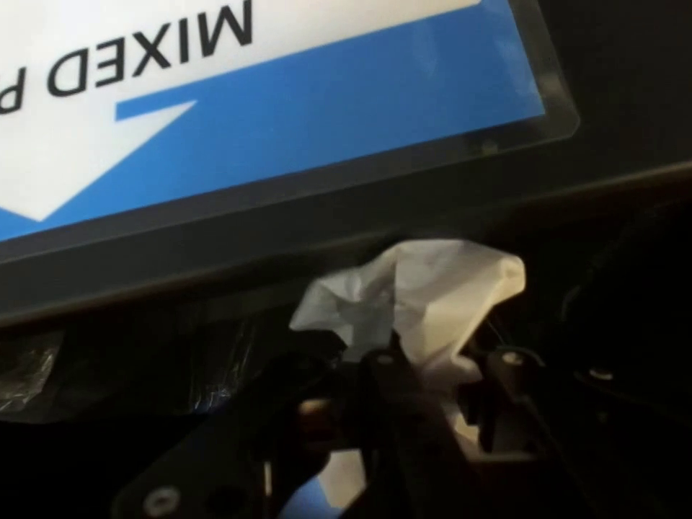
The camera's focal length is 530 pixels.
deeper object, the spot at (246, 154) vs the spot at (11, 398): The spot at (11, 398).
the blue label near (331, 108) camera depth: 14 centimeters.
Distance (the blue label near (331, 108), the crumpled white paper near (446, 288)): 6 centimeters.
